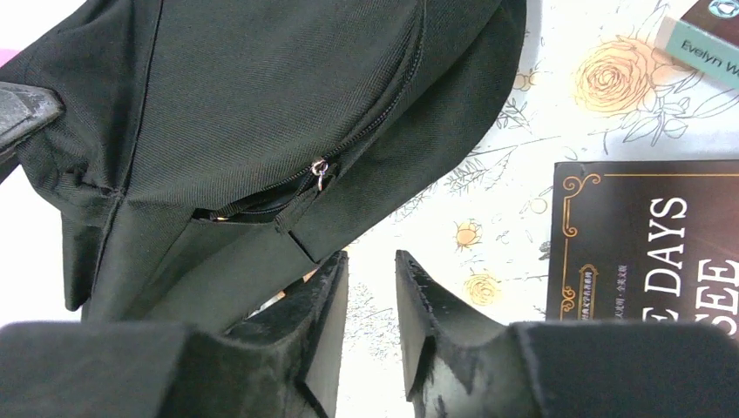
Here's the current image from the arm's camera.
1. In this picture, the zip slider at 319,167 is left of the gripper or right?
Left.
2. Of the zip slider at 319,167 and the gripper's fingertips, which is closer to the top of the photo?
The zip slider at 319,167.
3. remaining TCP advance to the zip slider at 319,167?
4.1 centimetres.
